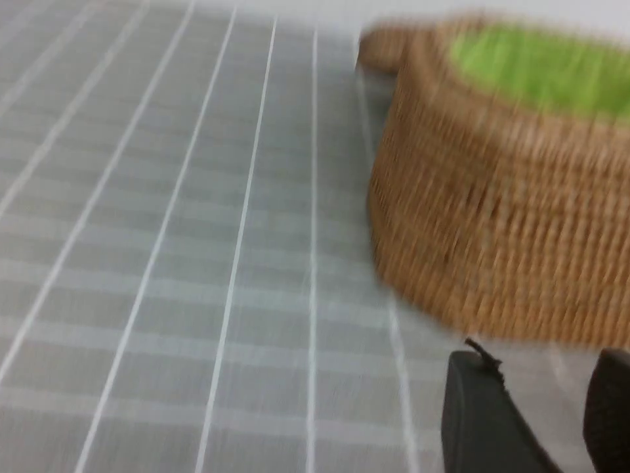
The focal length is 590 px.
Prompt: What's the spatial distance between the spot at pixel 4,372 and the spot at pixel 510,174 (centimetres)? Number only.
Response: 25.1

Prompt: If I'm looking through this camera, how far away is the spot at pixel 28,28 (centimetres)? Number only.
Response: 56.6

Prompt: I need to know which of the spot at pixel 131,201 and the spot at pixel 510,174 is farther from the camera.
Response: spot at pixel 131,201

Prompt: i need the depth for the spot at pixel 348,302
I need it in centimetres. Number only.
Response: 34.2

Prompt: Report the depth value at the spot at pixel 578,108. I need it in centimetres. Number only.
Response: 43.5

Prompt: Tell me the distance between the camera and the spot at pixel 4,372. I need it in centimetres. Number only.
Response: 25.9

